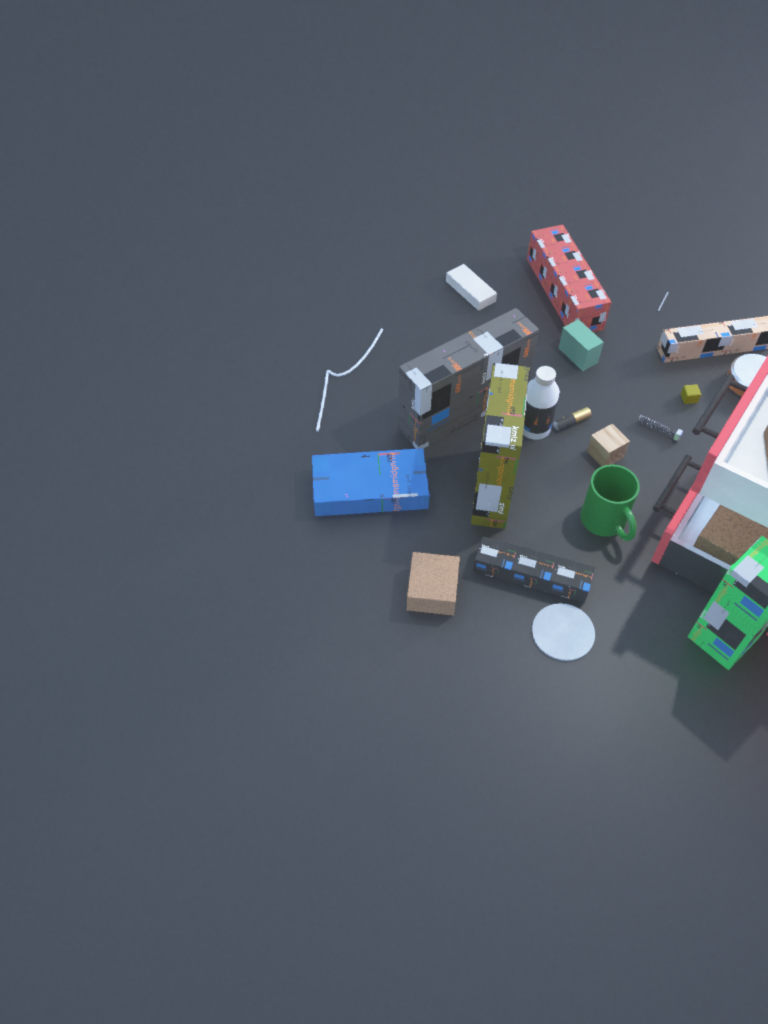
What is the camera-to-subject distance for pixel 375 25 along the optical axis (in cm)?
226.2

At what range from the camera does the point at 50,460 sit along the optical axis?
150.9 centimetres

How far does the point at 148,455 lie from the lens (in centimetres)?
151.4

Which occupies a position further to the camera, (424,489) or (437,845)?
(424,489)

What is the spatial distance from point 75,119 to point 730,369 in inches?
59.11

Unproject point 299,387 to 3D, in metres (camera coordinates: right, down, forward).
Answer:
(-0.147, -0.217, 1.597)

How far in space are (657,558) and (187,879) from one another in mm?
794

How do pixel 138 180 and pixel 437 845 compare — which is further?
pixel 138 180

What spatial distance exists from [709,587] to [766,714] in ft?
0.643

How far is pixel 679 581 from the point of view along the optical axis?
1.379m

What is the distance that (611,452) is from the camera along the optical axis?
1.466 metres

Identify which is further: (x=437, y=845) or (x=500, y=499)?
(x=500, y=499)

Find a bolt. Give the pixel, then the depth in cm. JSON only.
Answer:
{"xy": [661, 428], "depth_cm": 152.9}

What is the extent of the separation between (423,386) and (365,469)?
0.530 ft

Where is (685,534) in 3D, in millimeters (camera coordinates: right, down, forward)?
(464, 35, 1412)

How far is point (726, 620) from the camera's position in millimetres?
1234

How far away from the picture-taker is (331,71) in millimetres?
2148

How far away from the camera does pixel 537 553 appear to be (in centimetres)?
136.6
